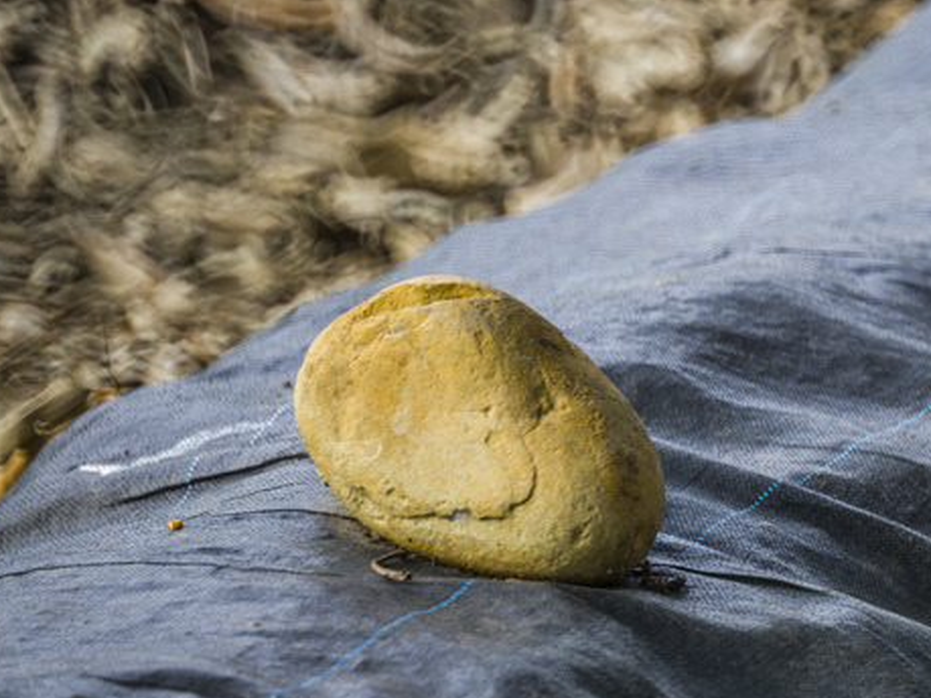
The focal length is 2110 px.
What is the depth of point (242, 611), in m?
0.69
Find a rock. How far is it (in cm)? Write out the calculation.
Position in the image: (479, 435)
Opposite edges: (313, 341), (654, 536)
Size in pixels = √((654 − 313)² + (536 − 341)²) = 393 px
Real size ≈ 13.0 cm
Depth = focal length × real size ÷ size in pixels = 2110 × 13.0 ÷ 393 = 69.8 cm
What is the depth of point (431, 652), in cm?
67.0
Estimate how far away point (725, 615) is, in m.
0.70
